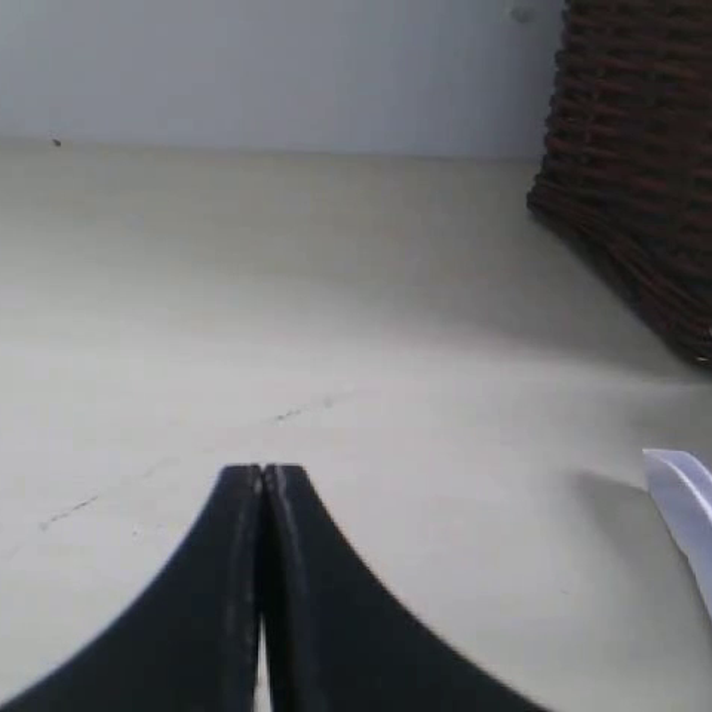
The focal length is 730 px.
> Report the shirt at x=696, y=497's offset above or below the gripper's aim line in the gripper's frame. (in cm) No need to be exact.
Down 11 centimeters
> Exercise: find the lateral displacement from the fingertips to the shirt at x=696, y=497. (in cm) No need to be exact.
Right 19 centimeters
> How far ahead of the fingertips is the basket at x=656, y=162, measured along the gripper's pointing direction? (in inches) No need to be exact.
About 13 inches
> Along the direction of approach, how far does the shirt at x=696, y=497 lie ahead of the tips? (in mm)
About 174 millimeters
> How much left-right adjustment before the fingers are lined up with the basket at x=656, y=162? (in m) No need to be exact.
Right 0.23 meters
